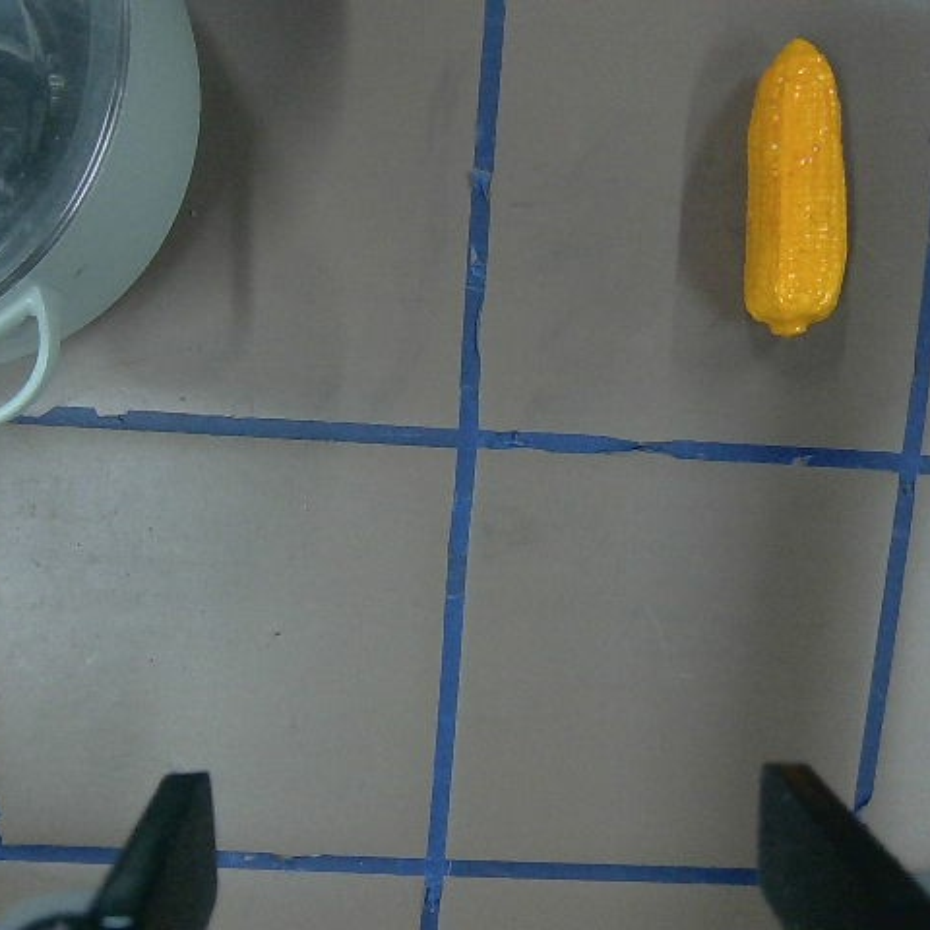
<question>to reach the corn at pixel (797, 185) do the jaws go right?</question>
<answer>Yes.</answer>
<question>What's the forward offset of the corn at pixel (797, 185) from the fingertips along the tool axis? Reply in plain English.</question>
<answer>266 mm.</answer>
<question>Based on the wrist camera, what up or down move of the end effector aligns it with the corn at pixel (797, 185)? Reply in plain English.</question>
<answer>A correction of 163 mm up.</answer>
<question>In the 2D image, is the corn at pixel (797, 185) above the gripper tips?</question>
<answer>Yes.</answer>
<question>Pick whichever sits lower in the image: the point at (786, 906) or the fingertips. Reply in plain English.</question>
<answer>In the image, the point at (786, 906) appears lower than the fingertips.</answer>
